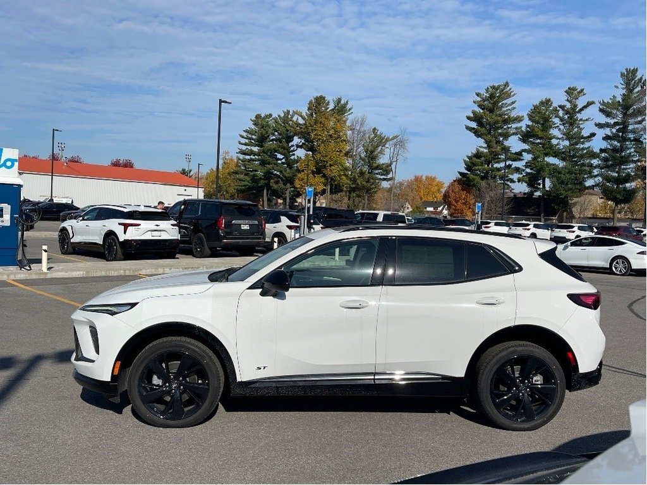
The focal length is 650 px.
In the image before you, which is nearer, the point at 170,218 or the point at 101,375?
the point at 101,375

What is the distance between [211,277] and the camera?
19.0ft

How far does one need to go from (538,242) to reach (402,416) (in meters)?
1.96

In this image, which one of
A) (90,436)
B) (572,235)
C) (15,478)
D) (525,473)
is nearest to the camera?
(525,473)

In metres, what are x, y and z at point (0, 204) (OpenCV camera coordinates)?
(-7.33, -0.87, 14.84)

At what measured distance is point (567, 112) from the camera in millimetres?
68188

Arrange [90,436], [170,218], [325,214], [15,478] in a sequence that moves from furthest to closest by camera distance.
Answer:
[325,214] → [170,218] → [90,436] → [15,478]

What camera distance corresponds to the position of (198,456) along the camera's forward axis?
183 inches

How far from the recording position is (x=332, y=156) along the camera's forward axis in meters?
63.4

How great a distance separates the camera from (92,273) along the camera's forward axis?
15609 millimetres

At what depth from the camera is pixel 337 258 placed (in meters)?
5.54

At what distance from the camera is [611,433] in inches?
214

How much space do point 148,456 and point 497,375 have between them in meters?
2.81

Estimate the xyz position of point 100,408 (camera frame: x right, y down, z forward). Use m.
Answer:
(-1.97, 1.46, 5.76)

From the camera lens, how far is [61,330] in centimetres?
905

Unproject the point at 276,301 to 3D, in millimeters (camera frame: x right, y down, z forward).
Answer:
(-381, 478, 5277)

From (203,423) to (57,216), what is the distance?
167 ft

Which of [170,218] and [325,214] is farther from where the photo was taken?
[325,214]

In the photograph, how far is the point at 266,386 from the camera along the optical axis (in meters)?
5.24

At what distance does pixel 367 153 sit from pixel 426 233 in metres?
67.8

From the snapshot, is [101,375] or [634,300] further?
[634,300]

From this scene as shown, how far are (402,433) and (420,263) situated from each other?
1.41 m

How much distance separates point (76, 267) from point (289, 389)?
12.1 meters
